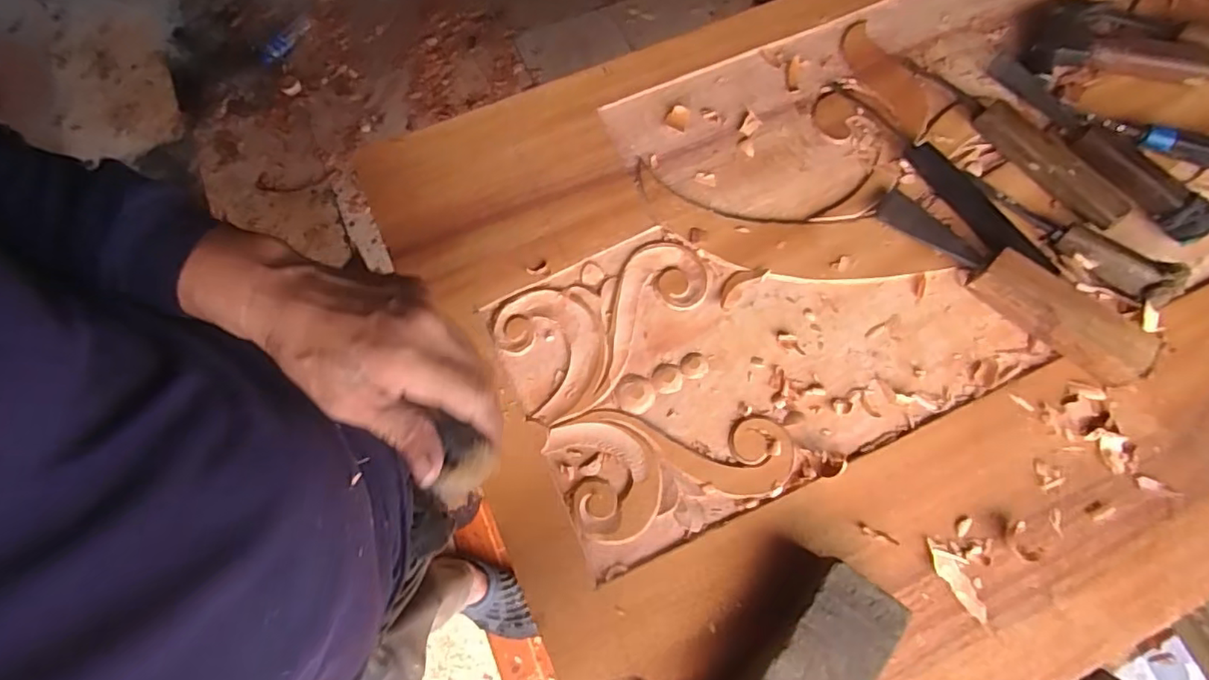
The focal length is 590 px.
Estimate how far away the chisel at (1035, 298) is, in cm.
46.3
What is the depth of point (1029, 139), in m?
0.496
